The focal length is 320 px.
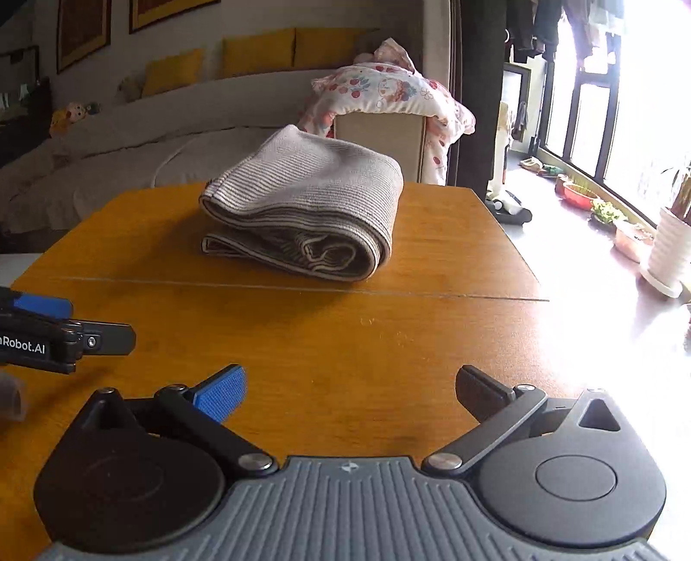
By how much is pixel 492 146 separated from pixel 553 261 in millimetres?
642

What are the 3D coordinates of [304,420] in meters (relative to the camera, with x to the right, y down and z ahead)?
(-0.022, 0.063, 0.151)

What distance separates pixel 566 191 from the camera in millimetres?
2052

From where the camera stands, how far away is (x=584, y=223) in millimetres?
1775

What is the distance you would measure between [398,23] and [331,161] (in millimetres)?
1456

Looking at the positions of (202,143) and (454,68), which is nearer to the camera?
(454,68)

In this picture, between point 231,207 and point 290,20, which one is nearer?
point 231,207

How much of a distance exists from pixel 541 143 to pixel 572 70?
1082 mm

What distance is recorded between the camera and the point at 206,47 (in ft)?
4.099

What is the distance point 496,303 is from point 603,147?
9.719ft

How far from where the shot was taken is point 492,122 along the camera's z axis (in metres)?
1.129

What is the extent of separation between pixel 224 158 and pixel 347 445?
994 mm

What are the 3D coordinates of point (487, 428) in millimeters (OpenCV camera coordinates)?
(33, 32, 68)

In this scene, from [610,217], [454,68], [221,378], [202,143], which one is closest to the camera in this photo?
[221,378]

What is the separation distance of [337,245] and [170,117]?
67.56 inches

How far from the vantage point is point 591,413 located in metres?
0.071

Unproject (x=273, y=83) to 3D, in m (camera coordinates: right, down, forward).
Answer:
(-0.354, -0.985, 1.253)

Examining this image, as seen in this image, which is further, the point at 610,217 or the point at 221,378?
the point at 610,217

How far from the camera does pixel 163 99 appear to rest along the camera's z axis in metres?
1.301

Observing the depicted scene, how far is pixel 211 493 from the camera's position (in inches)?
1.83

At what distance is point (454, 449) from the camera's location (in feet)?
0.203

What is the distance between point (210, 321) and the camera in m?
0.206

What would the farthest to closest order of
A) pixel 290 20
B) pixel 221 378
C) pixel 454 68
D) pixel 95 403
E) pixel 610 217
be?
1. pixel 610 217
2. pixel 290 20
3. pixel 454 68
4. pixel 221 378
5. pixel 95 403
